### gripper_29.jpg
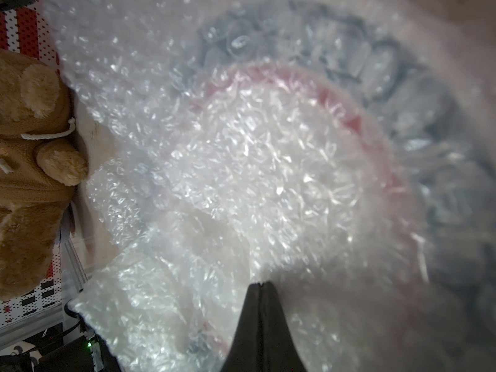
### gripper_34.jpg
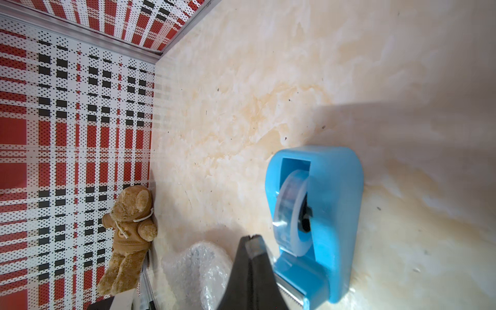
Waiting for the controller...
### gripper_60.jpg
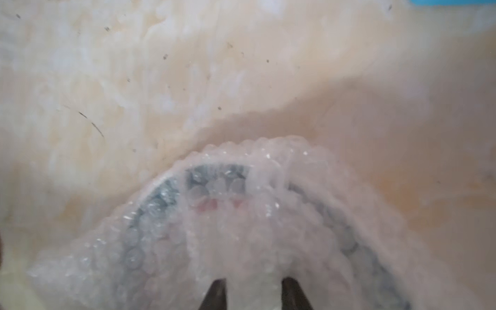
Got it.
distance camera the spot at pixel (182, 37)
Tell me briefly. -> Looks like 15.7 cm.
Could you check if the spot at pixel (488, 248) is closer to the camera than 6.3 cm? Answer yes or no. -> no
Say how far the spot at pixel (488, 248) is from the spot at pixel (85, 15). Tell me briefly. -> Around 30.8 cm.
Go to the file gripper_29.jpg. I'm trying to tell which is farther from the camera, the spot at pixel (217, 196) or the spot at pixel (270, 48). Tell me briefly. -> the spot at pixel (217, 196)
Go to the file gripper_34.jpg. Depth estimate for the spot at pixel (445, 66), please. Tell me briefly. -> 9.3 cm from the camera.
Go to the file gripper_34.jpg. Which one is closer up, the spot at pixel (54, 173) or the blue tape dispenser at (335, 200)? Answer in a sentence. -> The closer one is the blue tape dispenser at (335, 200).
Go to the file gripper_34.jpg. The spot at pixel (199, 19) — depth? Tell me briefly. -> 36.0 cm or so.
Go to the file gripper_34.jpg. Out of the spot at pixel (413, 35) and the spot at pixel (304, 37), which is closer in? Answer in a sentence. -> I'd say the spot at pixel (413, 35).
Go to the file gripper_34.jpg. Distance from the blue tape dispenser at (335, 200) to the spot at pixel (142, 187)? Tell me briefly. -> roughly 65.0 cm
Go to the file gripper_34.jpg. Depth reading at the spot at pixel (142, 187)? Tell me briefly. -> 59.1 cm or so.
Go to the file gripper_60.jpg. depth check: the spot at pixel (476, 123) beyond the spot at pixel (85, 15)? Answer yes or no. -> no
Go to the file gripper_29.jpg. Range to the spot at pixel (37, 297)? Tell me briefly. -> 60.9 cm.
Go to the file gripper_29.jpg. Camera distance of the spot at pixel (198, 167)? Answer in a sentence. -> I'd estimate 10.9 cm.
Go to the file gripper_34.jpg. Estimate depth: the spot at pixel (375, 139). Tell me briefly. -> Depth: 11.6 cm.
